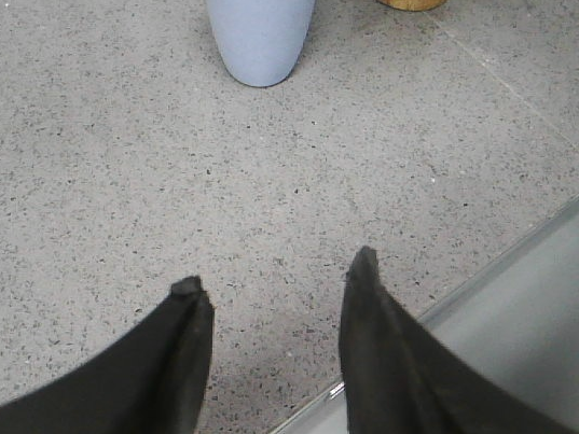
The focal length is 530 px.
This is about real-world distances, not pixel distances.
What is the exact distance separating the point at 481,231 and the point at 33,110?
0.32 meters

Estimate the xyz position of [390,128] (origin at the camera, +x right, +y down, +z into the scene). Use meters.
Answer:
(0.074, -0.065, 0.387)

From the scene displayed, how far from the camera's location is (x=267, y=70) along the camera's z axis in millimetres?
375

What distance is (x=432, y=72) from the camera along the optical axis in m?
0.41

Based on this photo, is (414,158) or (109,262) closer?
(109,262)

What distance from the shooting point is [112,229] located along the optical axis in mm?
338

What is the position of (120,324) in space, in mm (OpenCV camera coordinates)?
(-99, 63, 312)

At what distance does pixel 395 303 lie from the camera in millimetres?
105

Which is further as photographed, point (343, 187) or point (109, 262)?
point (343, 187)

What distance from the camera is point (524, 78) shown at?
41.6cm

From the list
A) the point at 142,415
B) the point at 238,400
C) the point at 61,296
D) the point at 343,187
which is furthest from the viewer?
the point at 343,187

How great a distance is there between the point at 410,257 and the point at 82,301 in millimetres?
203

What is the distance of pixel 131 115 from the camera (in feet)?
1.25

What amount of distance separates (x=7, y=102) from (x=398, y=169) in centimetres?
28.4

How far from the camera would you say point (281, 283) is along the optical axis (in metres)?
0.33

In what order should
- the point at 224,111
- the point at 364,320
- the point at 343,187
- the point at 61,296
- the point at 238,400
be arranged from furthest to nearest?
the point at 224,111 → the point at 343,187 → the point at 61,296 → the point at 238,400 → the point at 364,320

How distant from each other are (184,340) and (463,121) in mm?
344

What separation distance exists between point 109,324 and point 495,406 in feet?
0.90

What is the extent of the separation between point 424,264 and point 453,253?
0.02 metres

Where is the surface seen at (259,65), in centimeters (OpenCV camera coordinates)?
(-2.1, -10.7, 36.8)

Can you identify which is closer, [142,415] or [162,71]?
[142,415]

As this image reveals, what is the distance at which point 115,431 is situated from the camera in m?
0.06

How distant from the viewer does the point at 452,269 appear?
0.34m
